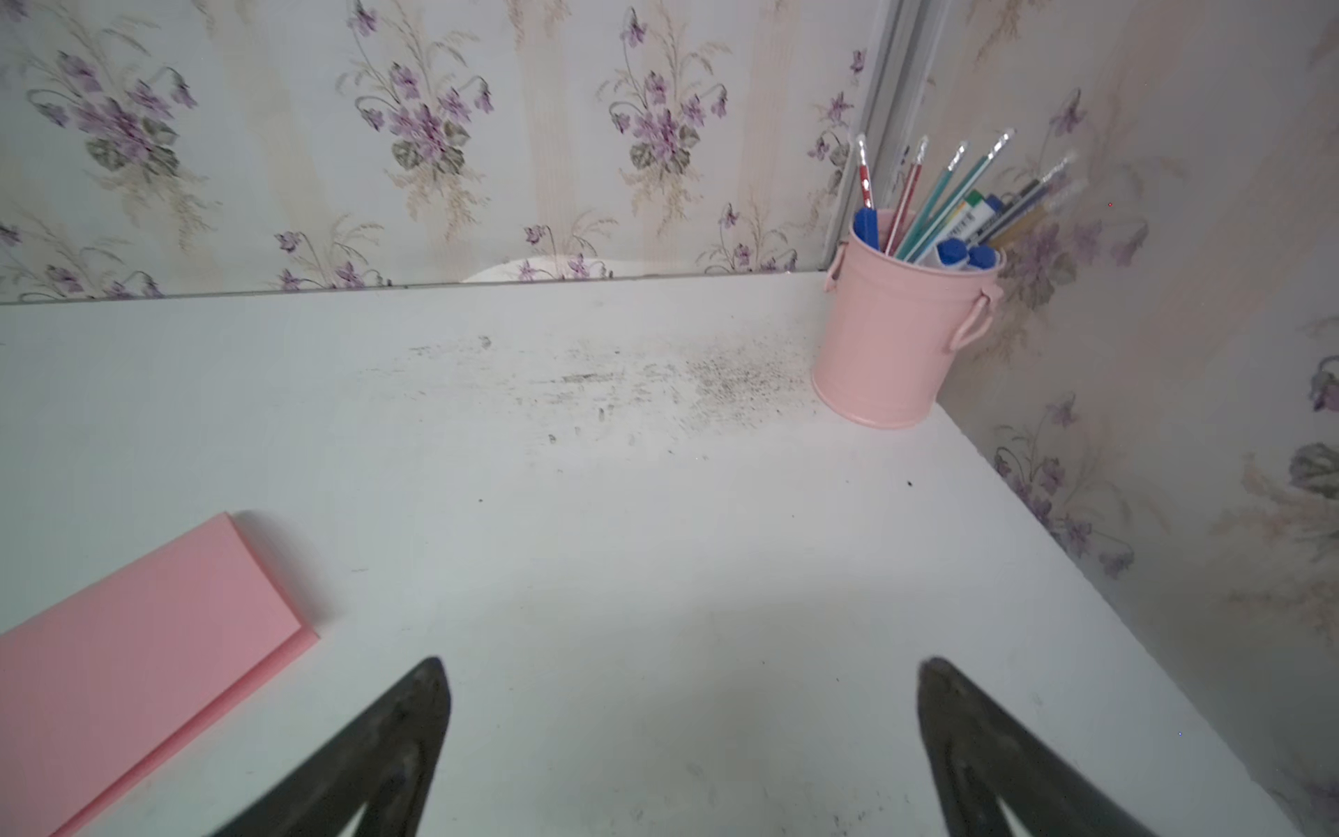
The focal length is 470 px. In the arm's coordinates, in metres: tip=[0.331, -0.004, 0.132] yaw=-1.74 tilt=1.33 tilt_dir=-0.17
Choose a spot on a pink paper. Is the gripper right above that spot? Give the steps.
Pink paper: pixel (137, 651)
Spot straight below the gripper: (663, 833)
Error right in the picture ≈ -0.239 m
Error up in the picture ≈ 0.053 m
Picture right, in the arm's axes = (cos(yaw), sin(yaw)) = (cos(-1.74), sin(-1.74)) = (-0.168, -0.986)
Picture up, in the arm's axes = (-sin(yaw), cos(yaw)) = (0.986, -0.168)
Move = error right × picture right + error up × picture up = -0.239 × (-0.168, -0.986) + 0.053 × (0.986, -0.168) = (0.092, 0.227) m
Goal = tip + move = (0.331, -0.004) + (0.092, 0.227) = (0.423, 0.223) m
Distance to move = √(0.092² + 0.227²) = 0.245 m
Lined up (within 0.02 m)? 0.245 ≥ 0.02, so no
